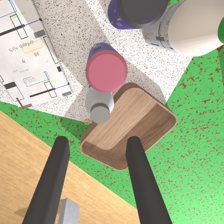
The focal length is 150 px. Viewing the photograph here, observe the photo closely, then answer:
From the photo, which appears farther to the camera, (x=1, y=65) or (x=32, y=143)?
(x=32, y=143)

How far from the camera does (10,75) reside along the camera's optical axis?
11.10 inches

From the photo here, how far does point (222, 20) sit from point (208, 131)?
363 mm

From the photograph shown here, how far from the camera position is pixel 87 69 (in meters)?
0.18

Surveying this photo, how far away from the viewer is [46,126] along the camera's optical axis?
0.36 metres

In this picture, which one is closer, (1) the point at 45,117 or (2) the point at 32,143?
(1) the point at 45,117

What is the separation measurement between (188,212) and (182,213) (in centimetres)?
2.5

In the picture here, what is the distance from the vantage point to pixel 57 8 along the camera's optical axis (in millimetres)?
249

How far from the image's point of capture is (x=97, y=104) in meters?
0.22

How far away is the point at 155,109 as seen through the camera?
0.37 metres

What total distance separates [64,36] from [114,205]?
2.17 metres

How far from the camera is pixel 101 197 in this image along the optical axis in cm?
184.7

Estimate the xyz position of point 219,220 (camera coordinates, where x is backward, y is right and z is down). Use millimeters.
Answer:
(-687, 472, 479)

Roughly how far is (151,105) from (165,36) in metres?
0.18

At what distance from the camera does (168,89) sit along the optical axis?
34.9cm

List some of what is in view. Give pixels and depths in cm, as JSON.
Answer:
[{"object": "tray", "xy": [127, 124], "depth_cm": 38.0}, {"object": "can", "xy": [105, 68], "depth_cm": 17.7}, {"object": "nut", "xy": [87, 123], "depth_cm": 36.6}, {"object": "book", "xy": [19, 51], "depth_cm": 26.3}, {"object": "bottle", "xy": [98, 104], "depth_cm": 21.9}]

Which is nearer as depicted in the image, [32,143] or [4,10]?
[4,10]

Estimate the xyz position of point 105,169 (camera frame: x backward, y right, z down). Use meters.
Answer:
(-0.460, -0.022, 0.179)
